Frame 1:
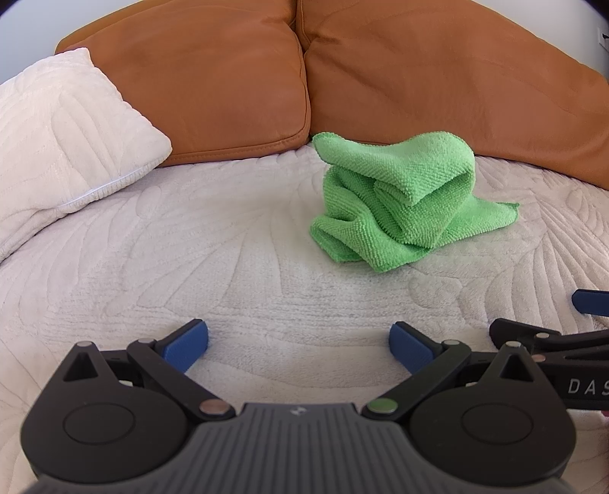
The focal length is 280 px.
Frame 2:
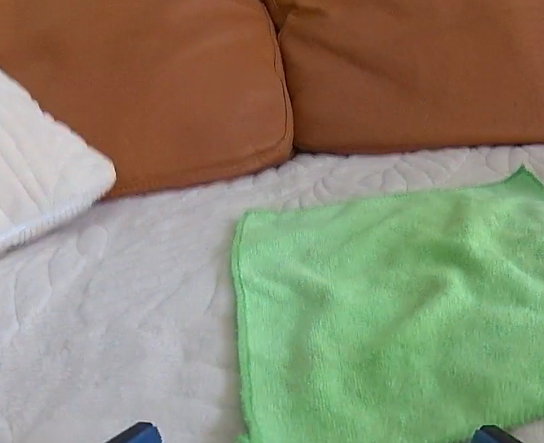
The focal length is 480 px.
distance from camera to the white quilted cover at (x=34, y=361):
241 mm.
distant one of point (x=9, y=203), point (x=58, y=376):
Point (x=9, y=203).
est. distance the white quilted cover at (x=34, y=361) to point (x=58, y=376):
27 mm.
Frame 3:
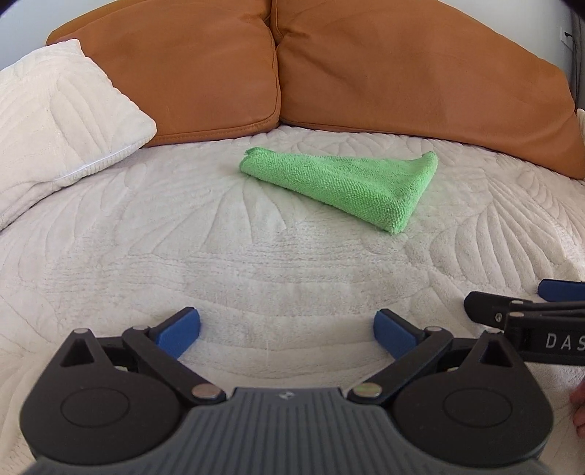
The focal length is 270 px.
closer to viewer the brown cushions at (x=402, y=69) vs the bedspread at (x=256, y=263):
The bedspread.
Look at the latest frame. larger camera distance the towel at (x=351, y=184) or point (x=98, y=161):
Point (x=98, y=161).
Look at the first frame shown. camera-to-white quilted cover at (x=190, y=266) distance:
182 mm.
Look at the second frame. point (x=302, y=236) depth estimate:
319 mm.
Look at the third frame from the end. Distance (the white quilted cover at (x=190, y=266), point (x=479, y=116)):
455 mm.
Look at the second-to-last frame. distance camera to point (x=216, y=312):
259 mm.
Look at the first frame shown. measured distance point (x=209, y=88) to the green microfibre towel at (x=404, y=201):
317 mm.
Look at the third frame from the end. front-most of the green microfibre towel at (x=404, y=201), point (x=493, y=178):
The green microfibre towel at (x=404, y=201).
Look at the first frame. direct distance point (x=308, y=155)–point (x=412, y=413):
328 mm.
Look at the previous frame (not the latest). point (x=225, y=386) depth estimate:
204 mm.
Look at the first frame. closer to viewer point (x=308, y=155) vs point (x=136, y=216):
Point (x=136, y=216).
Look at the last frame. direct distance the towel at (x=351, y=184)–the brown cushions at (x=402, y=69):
342 mm.
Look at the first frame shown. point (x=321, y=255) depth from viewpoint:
192 mm.
